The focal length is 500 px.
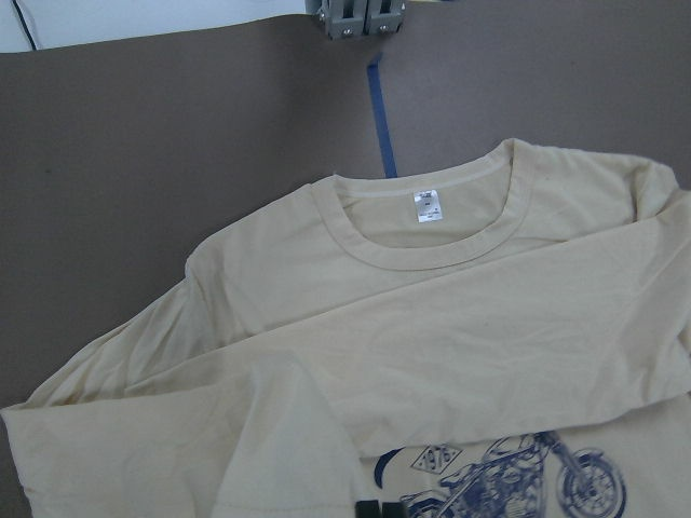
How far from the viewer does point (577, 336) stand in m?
0.41

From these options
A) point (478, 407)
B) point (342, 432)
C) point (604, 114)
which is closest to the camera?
point (342, 432)

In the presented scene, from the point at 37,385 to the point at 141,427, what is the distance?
0.300ft

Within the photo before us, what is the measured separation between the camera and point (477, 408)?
38.6cm

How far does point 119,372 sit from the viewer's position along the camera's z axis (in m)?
0.38

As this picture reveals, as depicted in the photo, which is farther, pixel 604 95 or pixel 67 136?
pixel 604 95

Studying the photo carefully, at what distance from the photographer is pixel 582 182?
1.421ft

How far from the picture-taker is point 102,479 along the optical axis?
0.35 m

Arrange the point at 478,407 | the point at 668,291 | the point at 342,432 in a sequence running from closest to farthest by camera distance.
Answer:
the point at 342,432 < the point at 478,407 < the point at 668,291

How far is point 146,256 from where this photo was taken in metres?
0.40

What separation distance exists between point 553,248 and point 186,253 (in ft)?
0.99

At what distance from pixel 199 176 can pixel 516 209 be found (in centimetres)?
26.8

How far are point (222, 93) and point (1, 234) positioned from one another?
21.3 centimetres

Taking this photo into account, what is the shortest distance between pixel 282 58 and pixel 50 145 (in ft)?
0.69

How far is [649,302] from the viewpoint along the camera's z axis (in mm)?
413

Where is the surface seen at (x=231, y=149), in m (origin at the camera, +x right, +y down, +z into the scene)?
(-0.097, -0.095, 0.425)

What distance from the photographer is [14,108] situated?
1.392 feet

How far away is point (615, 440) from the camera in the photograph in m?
0.39

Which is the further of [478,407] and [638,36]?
[638,36]

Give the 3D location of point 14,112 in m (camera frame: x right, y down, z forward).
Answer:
(-0.281, -0.127, 0.424)

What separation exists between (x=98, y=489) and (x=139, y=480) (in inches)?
1.17

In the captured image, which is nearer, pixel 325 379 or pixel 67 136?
pixel 325 379

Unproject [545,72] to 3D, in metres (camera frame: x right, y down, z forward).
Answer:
(0.181, -0.172, 0.455)
